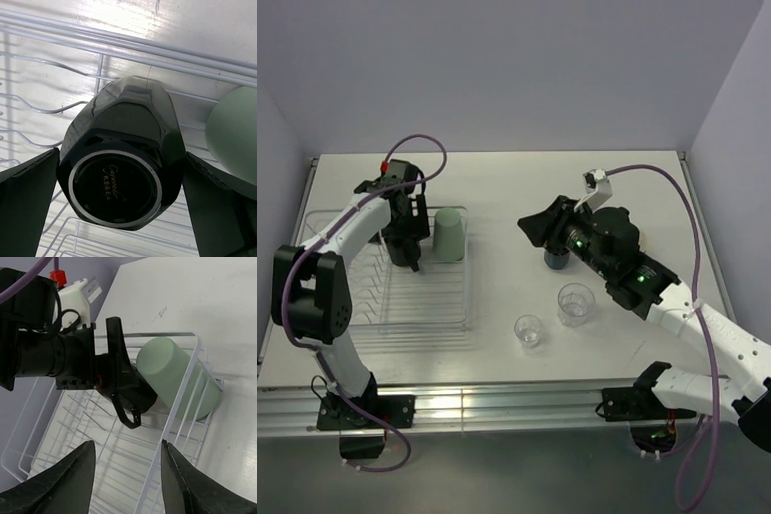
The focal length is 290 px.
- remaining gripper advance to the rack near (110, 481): 0.174 m
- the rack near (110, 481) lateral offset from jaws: 0.048 m left
